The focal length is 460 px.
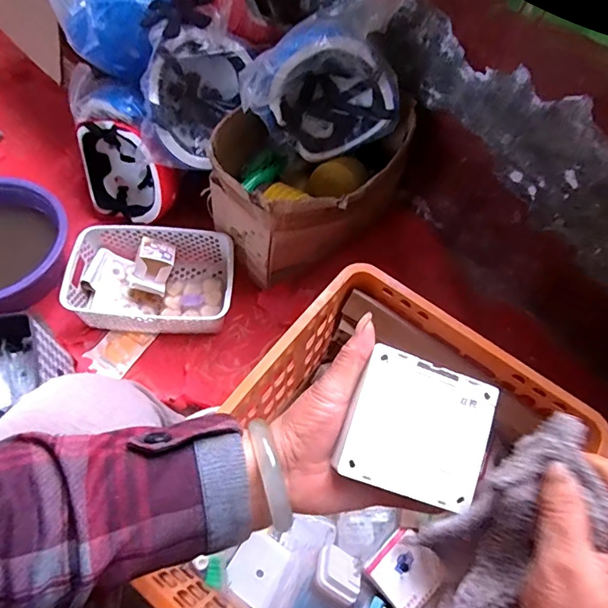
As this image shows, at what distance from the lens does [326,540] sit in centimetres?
68.8

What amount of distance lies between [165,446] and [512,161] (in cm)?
74.9

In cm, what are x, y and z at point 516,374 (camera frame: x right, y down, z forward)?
(27.8, 9.2, 59.7)

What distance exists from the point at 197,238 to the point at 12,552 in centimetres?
73.9

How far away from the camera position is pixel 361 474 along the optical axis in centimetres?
29.4

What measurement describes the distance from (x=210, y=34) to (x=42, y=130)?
59.0cm

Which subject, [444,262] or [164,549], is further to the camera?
[444,262]

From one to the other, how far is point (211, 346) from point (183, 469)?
610 mm

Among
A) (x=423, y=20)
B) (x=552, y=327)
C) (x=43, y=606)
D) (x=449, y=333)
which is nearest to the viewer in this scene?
(x=43, y=606)

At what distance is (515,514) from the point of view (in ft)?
0.87

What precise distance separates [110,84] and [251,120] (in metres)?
0.29

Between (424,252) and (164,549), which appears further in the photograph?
(424,252)

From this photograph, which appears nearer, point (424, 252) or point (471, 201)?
point (471, 201)

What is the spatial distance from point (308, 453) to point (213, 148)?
2.003ft

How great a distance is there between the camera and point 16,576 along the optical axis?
24.7 centimetres

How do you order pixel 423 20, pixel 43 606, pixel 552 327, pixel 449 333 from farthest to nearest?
pixel 552 327
pixel 423 20
pixel 449 333
pixel 43 606

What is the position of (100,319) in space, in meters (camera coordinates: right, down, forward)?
(-0.388, 0.030, 0.875)

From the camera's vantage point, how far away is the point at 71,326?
896 mm

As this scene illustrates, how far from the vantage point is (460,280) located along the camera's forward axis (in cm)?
102.3

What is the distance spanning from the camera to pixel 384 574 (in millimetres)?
647

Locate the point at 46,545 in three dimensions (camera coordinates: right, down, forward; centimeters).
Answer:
(-14.3, 13.4, 25.4)

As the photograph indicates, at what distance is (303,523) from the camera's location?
2.289 ft

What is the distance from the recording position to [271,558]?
0.68 metres
